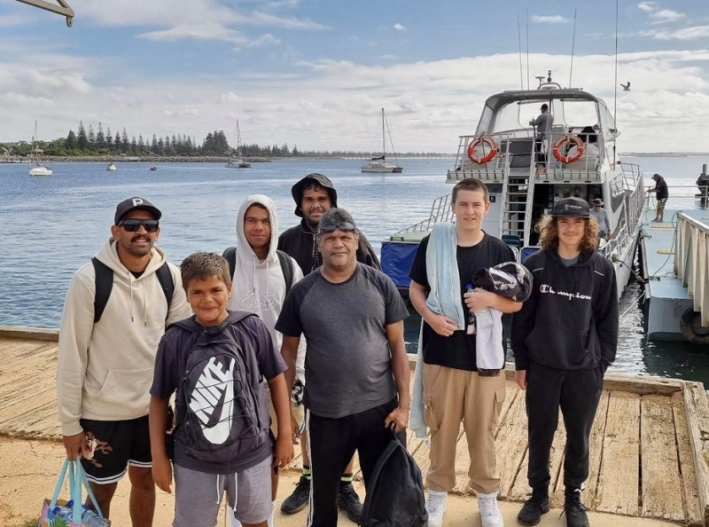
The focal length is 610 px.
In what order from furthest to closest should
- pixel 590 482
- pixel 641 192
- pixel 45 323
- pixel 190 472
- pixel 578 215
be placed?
1. pixel 641 192
2. pixel 45 323
3. pixel 590 482
4. pixel 578 215
5. pixel 190 472

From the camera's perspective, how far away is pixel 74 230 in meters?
30.6

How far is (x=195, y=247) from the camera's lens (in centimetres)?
2597

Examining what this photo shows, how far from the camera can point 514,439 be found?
424cm

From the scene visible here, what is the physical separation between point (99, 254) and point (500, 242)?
6.30 ft

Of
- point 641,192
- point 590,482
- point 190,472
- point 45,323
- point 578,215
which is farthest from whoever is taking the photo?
point 641,192

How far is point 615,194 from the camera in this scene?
14.1 metres

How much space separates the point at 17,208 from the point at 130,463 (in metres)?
47.1

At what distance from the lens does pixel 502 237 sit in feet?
39.3

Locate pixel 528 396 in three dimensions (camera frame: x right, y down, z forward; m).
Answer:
(0.92, 0.70, 3.21)

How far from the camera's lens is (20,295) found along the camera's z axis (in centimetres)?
1670

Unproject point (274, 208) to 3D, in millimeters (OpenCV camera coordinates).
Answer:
(-397, -274, 2996)

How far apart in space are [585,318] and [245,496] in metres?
1.86

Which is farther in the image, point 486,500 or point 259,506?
point 486,500

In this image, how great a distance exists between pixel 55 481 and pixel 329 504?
1.99 metres

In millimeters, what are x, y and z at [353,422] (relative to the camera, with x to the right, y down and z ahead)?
(-6, 720, 2742)

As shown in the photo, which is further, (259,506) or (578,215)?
(578,215)

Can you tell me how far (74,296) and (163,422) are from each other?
662 millimetres

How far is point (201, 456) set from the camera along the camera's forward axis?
2369 millimetres

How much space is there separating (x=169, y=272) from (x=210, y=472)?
3.12 ft

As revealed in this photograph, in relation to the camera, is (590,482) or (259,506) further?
(590,482)

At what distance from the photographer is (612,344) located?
3.12 meters

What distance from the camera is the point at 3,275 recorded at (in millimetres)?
19297
